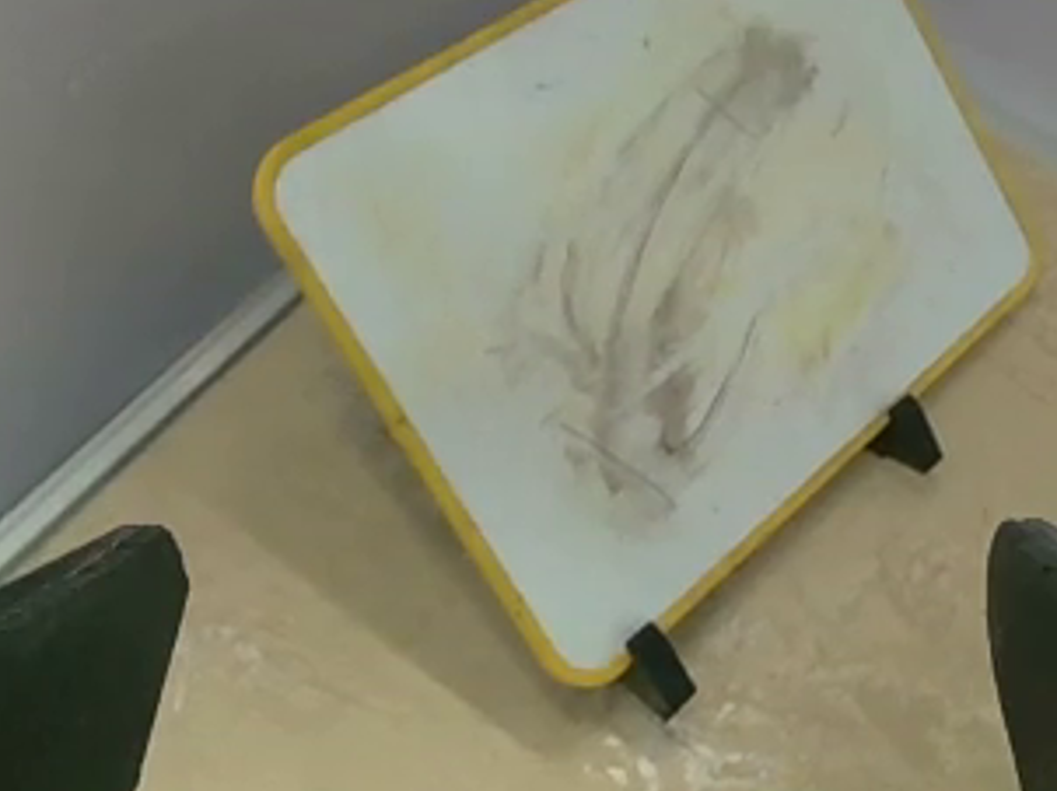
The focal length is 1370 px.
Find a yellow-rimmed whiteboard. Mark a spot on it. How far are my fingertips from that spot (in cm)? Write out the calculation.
Where the fingertips would meet: pixel (579, 552), depth ≈ 14.8 cm
Yellow-rimmed whiteboard: pixel (659, 260), depth ≈ 50.2 cm
Ahead = object depth − fingertip depth = 50.2 − 14.8 = 35.4 cm
Right of the fingertips ≈ 1.0 cm
Down from the fingertips ≈ -4.8 cm
Distance = √(ahead² + right² + down²) = √(35.4² + 1.0² + (-4.8)²) = 35.7 cm
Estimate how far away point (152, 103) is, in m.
0.460
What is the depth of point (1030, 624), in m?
0.132
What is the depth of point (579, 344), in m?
0.480
